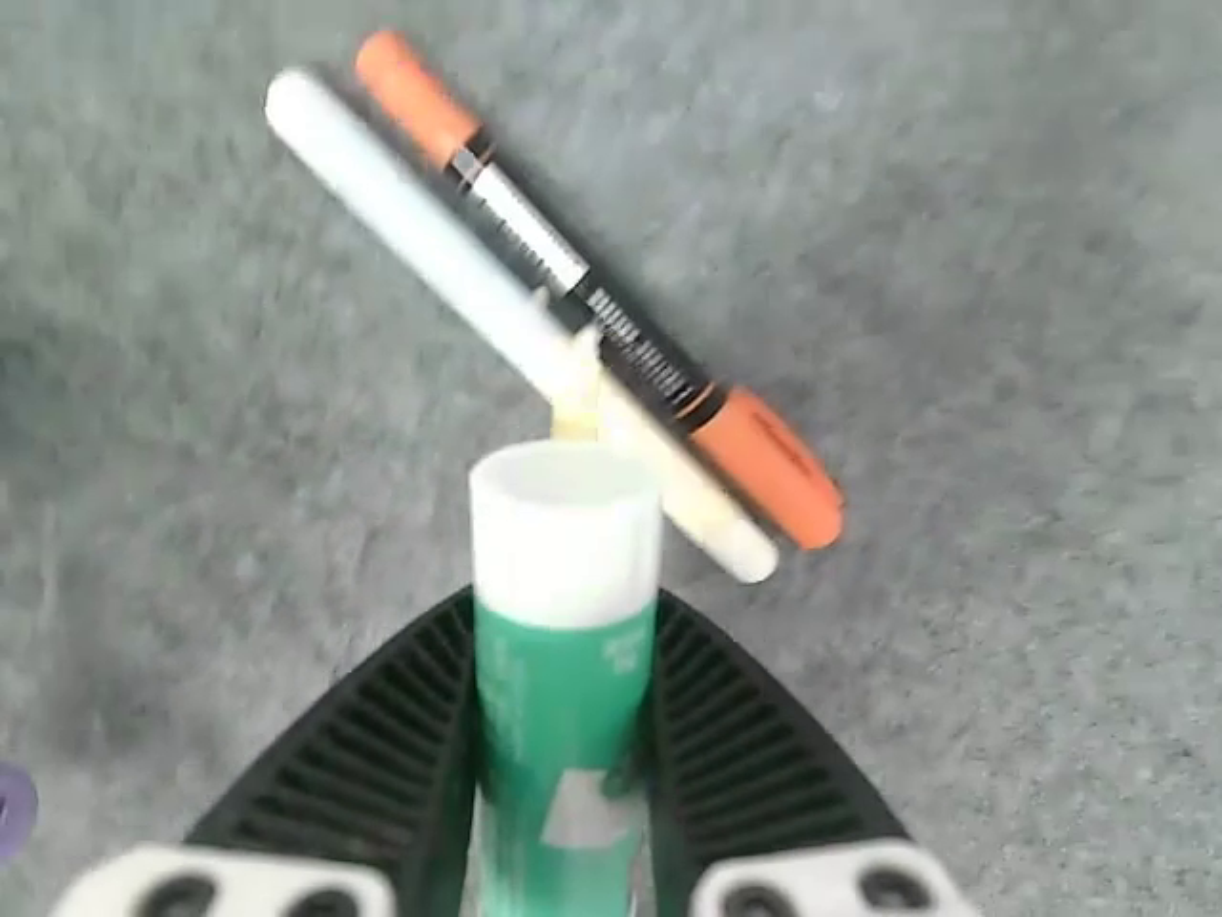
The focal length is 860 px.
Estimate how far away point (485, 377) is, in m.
0.18
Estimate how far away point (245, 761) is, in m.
0.19
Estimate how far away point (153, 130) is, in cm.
16.6
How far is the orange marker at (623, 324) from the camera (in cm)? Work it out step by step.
Real size ≈ 13.8 cm
Opposite edges: (357, 56), (835, 537)
Size in the image = √((835 − 357)² + (537 − 56)²) = 678 px
Depth = focal length × real size / size in the image = 860 × 13.8 / 678 = 17.5 cm
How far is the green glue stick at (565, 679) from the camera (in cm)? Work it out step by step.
Real size ≈ 2.0 cm
Opposite edges: (478, 679), (648, 679)
Size in the image = 648 − 478 = 170 px
Depth = focal length × real size / size in the image = 860 × 2.0 / 170 = 10.1 cm
